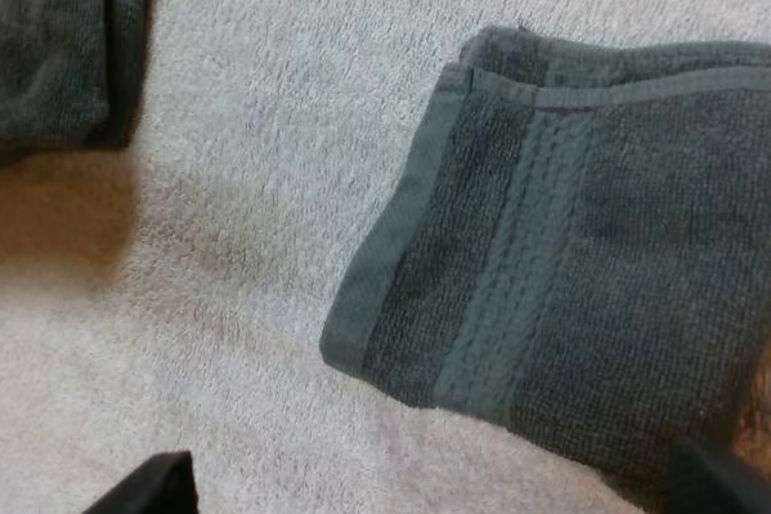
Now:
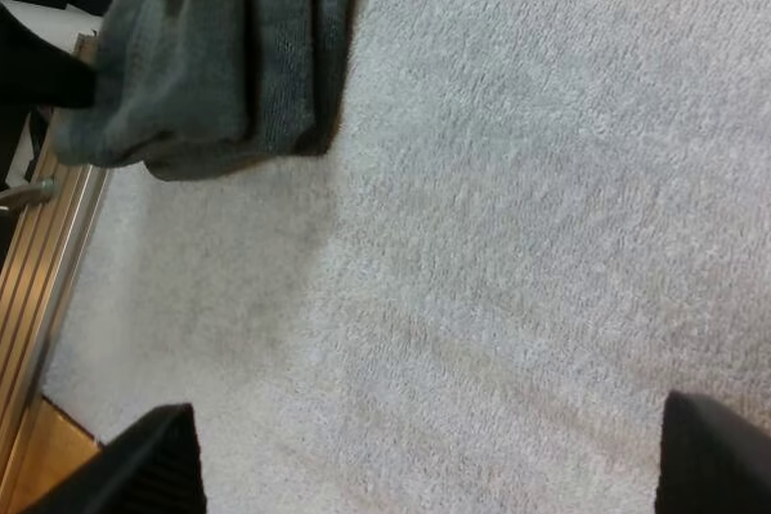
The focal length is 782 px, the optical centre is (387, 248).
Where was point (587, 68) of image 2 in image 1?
[387, 55]
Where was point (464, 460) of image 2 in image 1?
[280, 456]
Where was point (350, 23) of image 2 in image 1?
[149, 11]
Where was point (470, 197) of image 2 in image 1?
[279, 187]
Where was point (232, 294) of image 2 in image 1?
[29, 302]
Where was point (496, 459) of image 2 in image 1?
[312, 451]
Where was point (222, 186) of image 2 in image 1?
[14, 185]
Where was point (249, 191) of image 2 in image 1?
[44, 190]
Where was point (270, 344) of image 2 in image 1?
[73, 353]
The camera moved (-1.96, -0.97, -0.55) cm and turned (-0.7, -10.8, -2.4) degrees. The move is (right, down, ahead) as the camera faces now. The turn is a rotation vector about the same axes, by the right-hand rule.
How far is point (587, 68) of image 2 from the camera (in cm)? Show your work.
Same point in image 1: (387, 55)
Lens distortion: small
With the camera's turn undone = (387, 55) rotated by (0.7, 10.8, 2.4) degrees = (545, 44)
Shift in x = 545 - 587 = -42 px
Pixels from centre = 545 - 387 = 158 px
Depth = (focal length · move right - pixels from centre · move ahead) / shift = (782 · (-1.96) - 158 · (-0.55)) / (-42) = (-1532.72 - (-86.9)) / (-42) = -1445.82 / (-42) = 34.4 cm
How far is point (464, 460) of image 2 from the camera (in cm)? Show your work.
Same point in image 1: (280, 456)
Lens distortion: small
With the camera's turn undone = (280, 456) rotated by (0.7, 10.8, 2.4) degrees = (420, 442)
Shift in x = 420 - 464 = -44 px
Pixels from centre = 420 - 387 = 33 px
Depth = (focal length · move right - pixels from centre · move ahead) / shift = (782 · (-1.96) - 33 · (-0.55)) / (-44) = (-1532.72 - (-18.15)) / (-44) = -1514.57 / (-44) = 34.4 cm
